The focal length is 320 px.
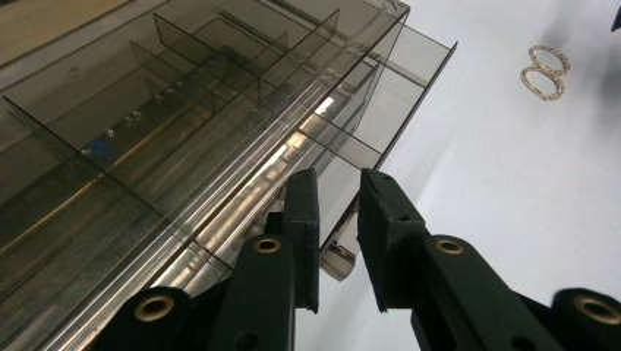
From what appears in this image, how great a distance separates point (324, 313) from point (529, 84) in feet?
1.00

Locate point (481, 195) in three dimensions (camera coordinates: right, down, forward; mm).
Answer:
(132, 15, 246)

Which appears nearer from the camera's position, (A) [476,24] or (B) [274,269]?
(B) [274,269]

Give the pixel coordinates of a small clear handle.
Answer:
(337,258)

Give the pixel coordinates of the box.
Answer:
(182, 125)

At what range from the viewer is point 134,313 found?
5.4 centimetres

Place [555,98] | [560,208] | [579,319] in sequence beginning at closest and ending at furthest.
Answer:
[579,319], [560,208], [555,98]

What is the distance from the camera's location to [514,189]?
25.4 centimetres

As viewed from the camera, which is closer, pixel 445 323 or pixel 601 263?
pixel 445 323

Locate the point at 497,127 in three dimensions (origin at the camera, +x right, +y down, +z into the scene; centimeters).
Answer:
(16.7, -4.3, 28.4)

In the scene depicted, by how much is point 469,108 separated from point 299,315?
9.15 inches

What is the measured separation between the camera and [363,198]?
9.8cm

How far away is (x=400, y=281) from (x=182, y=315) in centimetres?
5.0

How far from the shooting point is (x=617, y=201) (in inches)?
10.44

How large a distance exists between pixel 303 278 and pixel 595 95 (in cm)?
40.1

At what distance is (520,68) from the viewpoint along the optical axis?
329 mm

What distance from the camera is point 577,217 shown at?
25.1 cm

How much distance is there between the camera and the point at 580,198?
0.26m

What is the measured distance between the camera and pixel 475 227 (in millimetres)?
232
